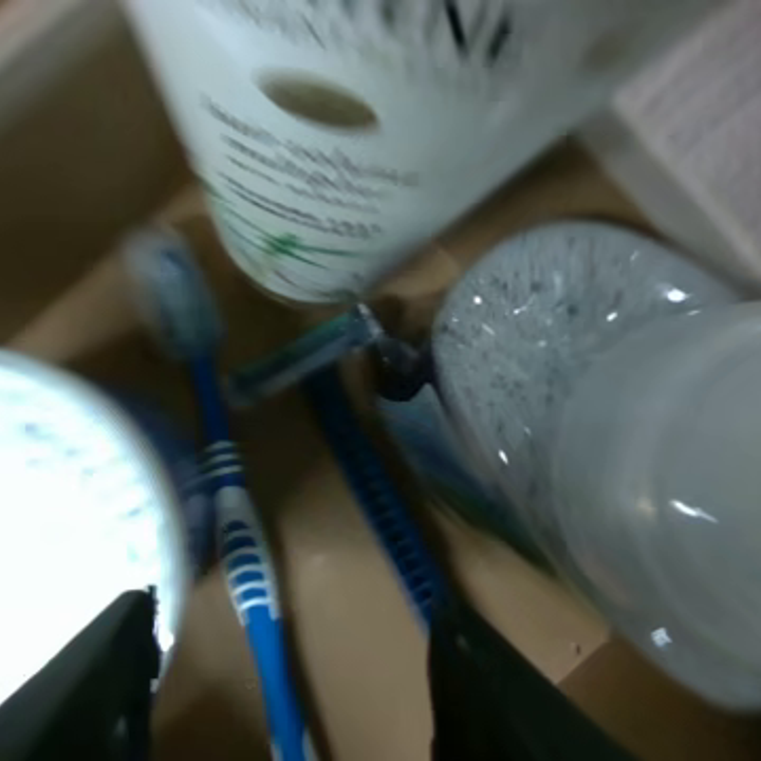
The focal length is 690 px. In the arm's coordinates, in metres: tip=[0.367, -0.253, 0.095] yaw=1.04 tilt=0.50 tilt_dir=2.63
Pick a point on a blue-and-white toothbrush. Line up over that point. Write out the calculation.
Blue-and-white toothbrush: pixel (176, 294)
Going straight down, the gripper lands at: (297, 514)
Gap right in the picture ≈ -0.035 m
Gap up in the picture ≈ 0.063 m
Picture right, in the arm's axes = (cos(yaw), sin(yaw)) = (cos(1.04), sin(1.04)) = (0.506, 0.862)
Picture up, in the arm's axes = (-sin(yaw), cos(yaw)) = (-0.862, 0.506)
Move = gap right · picture right + gap up · picture up = -0.035 · (0.506, 0.862) + 0.063 · (-0.862, 0.506) = (-0.072, 0.002) m
Target = tip + move = (0.367, -0.253) + (-0.072, 0.002) = (0.295, -0.251) m
Distance to move = √((-0.072)² + 0.002²) = 0.072 m
Lined up before the move (within 0.02 m)? 0.072 ≥ 0.02, so no
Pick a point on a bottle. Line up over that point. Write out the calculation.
Bottle: pixel (364, 108)
Going straight down, the gripper lands at: (297, 514)
Gap right in the picture ≈ 0.008 m
Gap up in the picture ≈ 0.059 m
Picture right, in the arm's axes = (cos(yaw), sin(yaw)) = (cos(1.04), sin(1.04)) = (0.506, 0.862)
Picture up, in the arm's axes = (-sin(yaw), cos(yaw)) = (-0.862, 0.506)
Move = gap right · picture right + gap up · picture up = 0.008 · (0.506, 0.862) + 0.059 · (-0.862, 0.506) = (-0.047, 0.037) m
Target = tip + move = (0.367, -0.253) + (-0.047, 0.037) = (0.320, -0.216) m
Distance to move = √((-0.047)² + 0.037²) = 0.060 m
Lined up before the move (within 0.02 m)? 0.060 ≥ 0.02, so no
